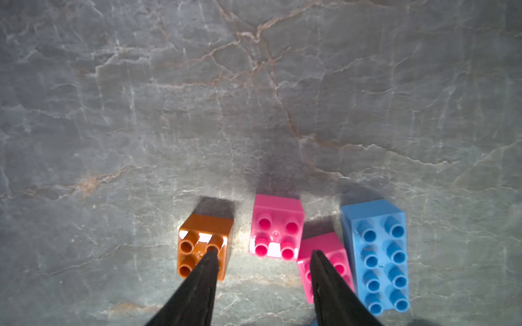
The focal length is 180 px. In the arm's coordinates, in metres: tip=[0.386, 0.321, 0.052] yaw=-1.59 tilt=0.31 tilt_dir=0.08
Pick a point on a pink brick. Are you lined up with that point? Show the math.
Pink brick: pixel (278, 209)
Spot straight below the gripper: (264, 245)
Error right in the picture ≈ 0.008 m
Error up in the picture ≈ 0.020 m
Picture right, in the arm's axes = (cos(yaw), sin(yaw)) = (cos(-1.59), sin(-1.59)) = (-0.019, -1.000)
Picture up, in the arm's axes = (-sin(yaw), cos(yaw)) = (1.000, -0.019)
Move = error right × picture right + error up × picture up = 0.008 × (-0.019, -1.000) + 0.020 × (1.000, -0.019) = (0.020, -0.008) m
Target = tip + move = (0.386, 0.321) + (0.020, -0.008) = (0.406, 0.313) m
Distance to move = √(0.020² + (-0.008)²) = 0.022 m
Lined up (within 0.02 m)? 0.022 ≥ 0.02, so no
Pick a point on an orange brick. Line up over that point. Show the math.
Orange brick: pixel (206, 224)
Spot straight below the gripper: (264, 245)
Error right in the picture ≈ -0.039 m
Error up in the picture ≈ 0.005 m
Picture right, in the arm's axes = (cos(yaw), sin(yaw)) = (cos(-1.59), sin(-1.59)) = (-0.019, -1.000)
Picture up, in the arm's axes = (-sin(yaw), cos(yaw)) = (1.000, -0.019)
Move = error right × picture right + error up × picture up = -0.039 × (-0.019, -1.000) + 0.005 × (1.000, -0.019) = (0.006, 0.039) m
Target = tip + move = (0.386, 0.321) + (0.006, 0.039) = (0.392, 0.360) m
Distance to move = √(0.006² + 0.039²) = 0.039 m
Lined up before the move (within 0.02 m)? 0.039 ≥ 0.02, so no
